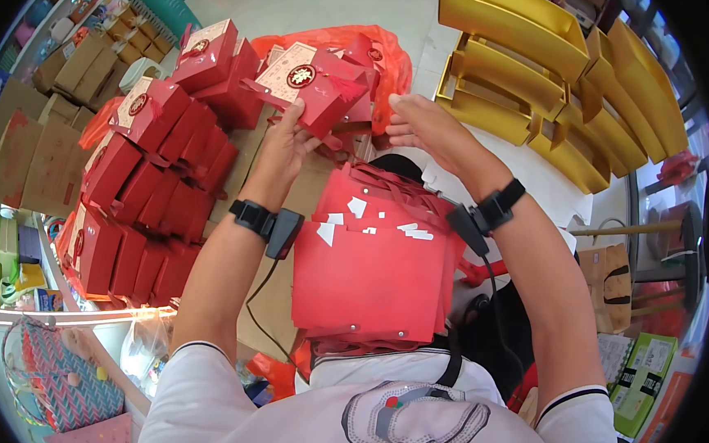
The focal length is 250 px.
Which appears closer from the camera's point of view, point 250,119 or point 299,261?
point 299,261

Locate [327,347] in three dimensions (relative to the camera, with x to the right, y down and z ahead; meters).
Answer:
(-0.042, 0.208, 0.379)

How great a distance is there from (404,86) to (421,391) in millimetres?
813

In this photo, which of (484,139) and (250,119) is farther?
(250,119)

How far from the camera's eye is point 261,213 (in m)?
0.32

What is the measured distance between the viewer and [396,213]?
38.2 cm

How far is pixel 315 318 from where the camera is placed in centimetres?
37.1

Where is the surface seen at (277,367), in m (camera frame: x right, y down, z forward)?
(-0.218, 0.425, 0.617)

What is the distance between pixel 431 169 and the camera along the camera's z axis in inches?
14.87

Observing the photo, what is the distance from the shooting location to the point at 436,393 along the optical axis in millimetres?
243

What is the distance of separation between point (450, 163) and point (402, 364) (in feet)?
0.90

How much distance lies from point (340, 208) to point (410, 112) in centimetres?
18.3

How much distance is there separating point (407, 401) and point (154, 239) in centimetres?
58.0

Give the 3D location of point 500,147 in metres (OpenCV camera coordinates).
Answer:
(0.254, -0.128, 0.370)

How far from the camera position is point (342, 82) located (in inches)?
13.86

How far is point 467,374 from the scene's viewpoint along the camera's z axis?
11.33 inches

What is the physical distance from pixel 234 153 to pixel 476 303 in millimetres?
880

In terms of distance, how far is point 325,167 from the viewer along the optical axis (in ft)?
1.89

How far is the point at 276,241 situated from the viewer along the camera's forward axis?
32.3cm

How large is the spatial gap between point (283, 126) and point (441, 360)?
0.41 metres
